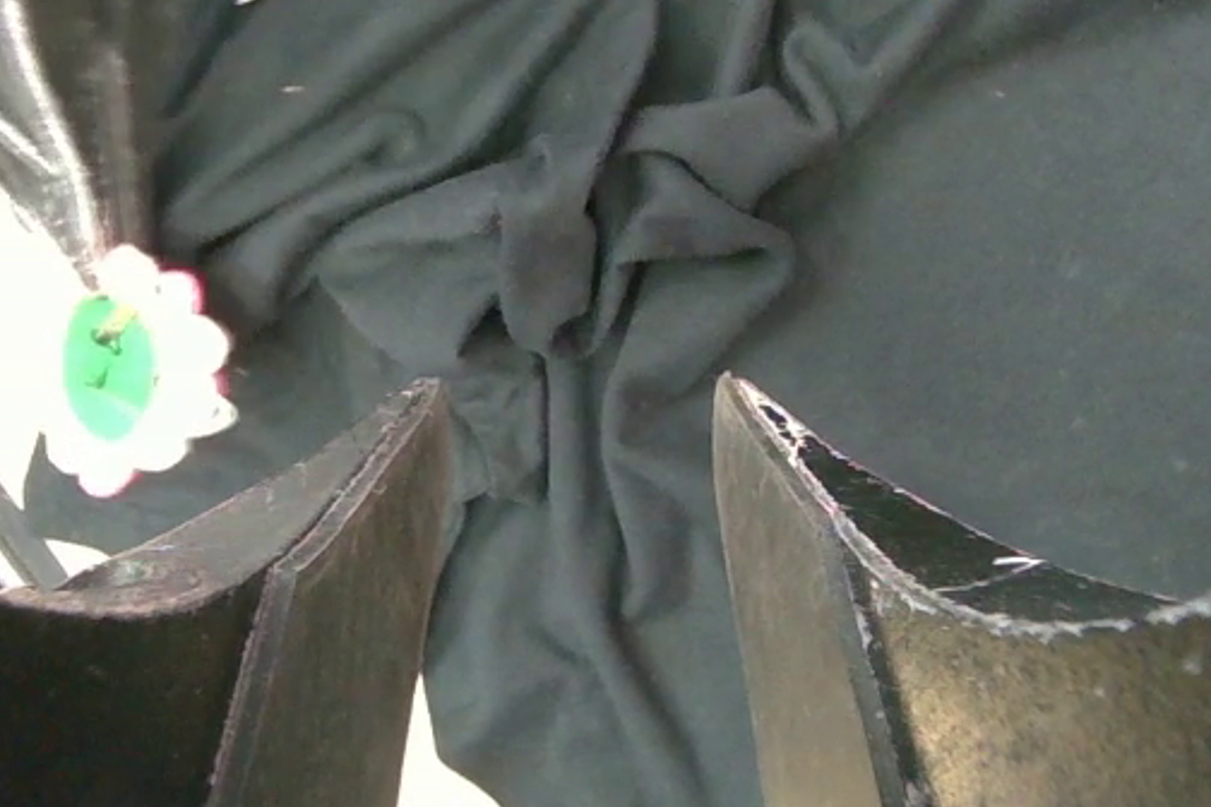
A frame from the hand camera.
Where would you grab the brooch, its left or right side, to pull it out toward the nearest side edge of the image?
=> Left
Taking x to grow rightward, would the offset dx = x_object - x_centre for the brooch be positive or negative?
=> Negative
